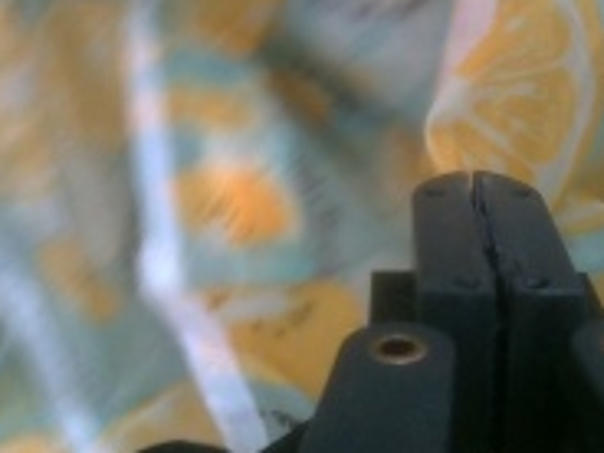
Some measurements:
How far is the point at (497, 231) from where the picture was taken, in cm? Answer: 8.7 cm
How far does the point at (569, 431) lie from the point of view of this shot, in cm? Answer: 7.1 cm
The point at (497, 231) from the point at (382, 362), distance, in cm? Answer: 2.8 cm
